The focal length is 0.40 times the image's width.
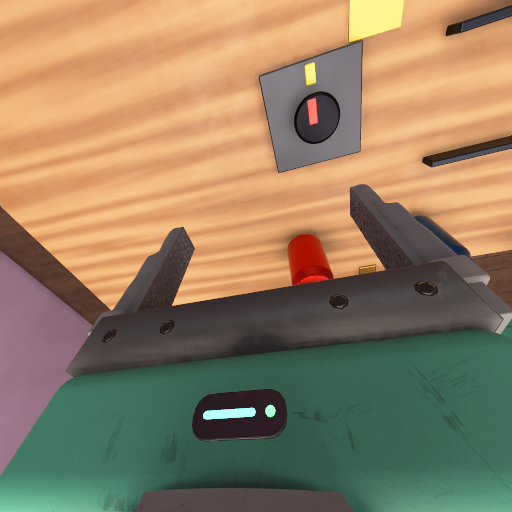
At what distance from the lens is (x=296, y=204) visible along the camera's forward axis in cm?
37.9

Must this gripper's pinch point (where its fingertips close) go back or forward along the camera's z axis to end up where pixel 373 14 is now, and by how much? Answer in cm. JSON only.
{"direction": "forward", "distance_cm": 8.7}

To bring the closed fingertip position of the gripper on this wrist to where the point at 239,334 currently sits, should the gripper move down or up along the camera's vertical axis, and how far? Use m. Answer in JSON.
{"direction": "down", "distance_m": 0.045}

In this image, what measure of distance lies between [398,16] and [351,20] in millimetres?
49

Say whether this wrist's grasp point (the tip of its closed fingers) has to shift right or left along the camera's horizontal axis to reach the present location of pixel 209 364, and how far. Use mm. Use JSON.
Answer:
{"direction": "left", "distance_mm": 17}

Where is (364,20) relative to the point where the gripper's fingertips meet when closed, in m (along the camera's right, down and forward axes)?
(0.112, -0.231, 0.089)

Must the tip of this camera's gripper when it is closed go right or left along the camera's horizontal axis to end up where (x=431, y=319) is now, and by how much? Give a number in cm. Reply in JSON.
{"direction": "right", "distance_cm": 3.3}

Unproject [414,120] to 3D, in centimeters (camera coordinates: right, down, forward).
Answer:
(21.4, -18.3, 29.9)

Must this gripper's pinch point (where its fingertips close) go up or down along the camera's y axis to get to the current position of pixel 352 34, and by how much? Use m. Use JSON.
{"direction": "up", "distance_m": 0.223}

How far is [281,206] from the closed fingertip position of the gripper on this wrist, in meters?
0.242

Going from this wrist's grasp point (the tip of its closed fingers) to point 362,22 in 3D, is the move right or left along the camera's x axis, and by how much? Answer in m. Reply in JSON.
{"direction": "right", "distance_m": 0.110}

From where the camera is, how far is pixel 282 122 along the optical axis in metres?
0.295

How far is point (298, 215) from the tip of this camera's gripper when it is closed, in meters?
0.256

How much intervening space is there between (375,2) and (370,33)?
0.023 meters

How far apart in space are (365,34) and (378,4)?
0.077ft

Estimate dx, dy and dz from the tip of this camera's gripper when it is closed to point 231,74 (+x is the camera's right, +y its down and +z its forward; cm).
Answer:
(-3.6, -20.0, 12.3)

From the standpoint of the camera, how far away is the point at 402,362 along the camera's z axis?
0.043m

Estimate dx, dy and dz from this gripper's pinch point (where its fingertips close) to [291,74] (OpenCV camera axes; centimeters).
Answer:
(3.7, -19.2, 11.4)

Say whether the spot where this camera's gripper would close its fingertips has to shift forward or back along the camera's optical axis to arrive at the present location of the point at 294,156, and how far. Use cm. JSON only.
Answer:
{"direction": "forward", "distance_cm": 17.1}

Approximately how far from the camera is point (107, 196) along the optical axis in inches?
14.89
